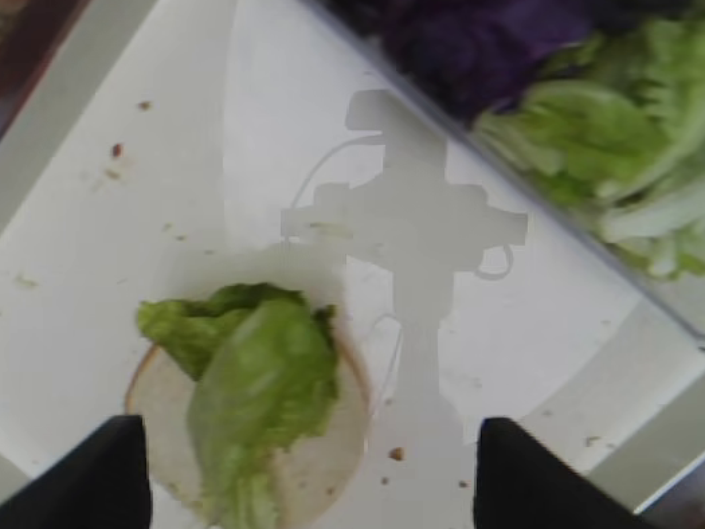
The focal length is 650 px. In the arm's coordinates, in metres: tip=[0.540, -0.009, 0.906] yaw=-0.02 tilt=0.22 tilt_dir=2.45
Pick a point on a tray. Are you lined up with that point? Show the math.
Tray: pixel (496, 320)
Spot straight below the gripper: (369, 292)
Gap right in the image ≈ 0.046 m
Gap up in the image ≈ -0.009 m
Image right, in the arm's axes = (cos(yaw), sin(yaw)) = (cos(-0.02), sin(-0.02)) = (1.000, -0.020)
Image up, in the arm's axes = (-sin(yaw), cos(yaw)) = (0.020, 1.000)
Move = gap right × image right + gap up × image up = 0.046 × (1.000, -0.020) + (-0.009) × (0.020, 1.000) = (0.046, -0.010) m
Goal = tip + move = (0.540, -0.009) + (0.046, -0.010) = (0.586, -0.019) m
Length of the move = √(0.046² + (-0.010)²) = 0.047 m
Lined up (within 0.02 m)? 0.047 ≥ 0.02, so no
